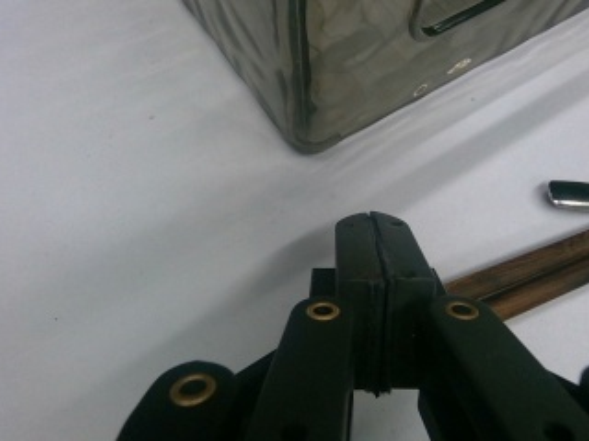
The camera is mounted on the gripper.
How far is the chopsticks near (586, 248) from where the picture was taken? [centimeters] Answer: Approx. 11.2 centimeters.
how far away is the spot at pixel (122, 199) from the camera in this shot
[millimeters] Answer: Approx. 131 millimeters.
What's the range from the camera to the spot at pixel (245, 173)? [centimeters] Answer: Approx. 13.1 centimeters.
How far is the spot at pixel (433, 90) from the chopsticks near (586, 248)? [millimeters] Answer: Approx. 72 millimeters.
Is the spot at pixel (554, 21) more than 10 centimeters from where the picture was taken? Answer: Yes.
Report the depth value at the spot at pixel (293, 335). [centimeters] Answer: Approx. 6.4 centimeters.
